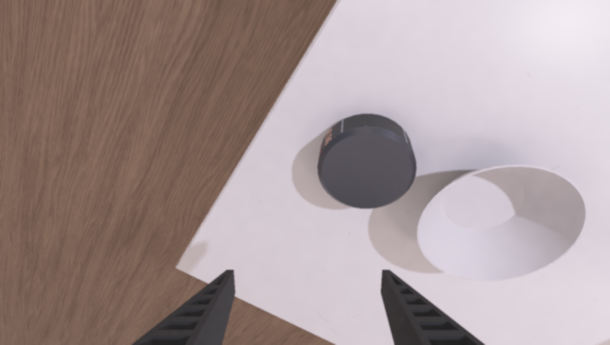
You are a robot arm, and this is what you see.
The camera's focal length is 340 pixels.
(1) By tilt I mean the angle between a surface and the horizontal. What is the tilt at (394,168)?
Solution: 0°
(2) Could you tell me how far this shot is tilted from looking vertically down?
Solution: 34°
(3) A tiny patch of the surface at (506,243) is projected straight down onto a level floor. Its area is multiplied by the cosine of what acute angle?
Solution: 53°
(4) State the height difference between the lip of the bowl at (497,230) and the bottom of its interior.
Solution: 4.1 cm
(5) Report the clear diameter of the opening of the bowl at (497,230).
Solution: 13.0 cm
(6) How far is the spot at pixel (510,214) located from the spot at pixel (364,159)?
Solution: 16.7 cm
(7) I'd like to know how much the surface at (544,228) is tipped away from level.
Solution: 53°
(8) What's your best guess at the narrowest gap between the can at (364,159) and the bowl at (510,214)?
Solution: 2.0 cm
